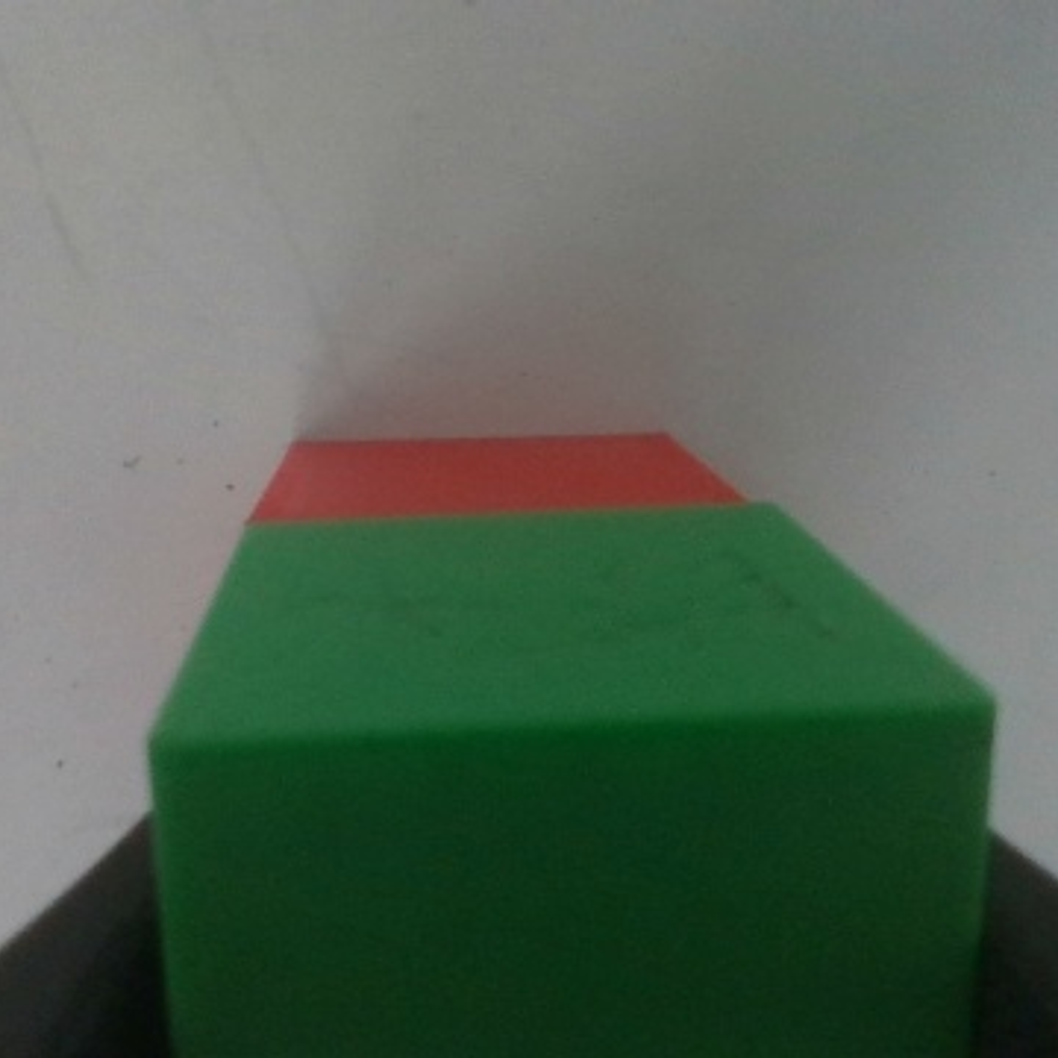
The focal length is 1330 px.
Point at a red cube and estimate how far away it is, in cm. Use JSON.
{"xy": [486, 477], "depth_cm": 15.8}
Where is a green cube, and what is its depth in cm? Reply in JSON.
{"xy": [574, 768], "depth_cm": 8.4}
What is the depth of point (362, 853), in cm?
8.4
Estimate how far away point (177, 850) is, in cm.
8.2
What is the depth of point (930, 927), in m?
0.088
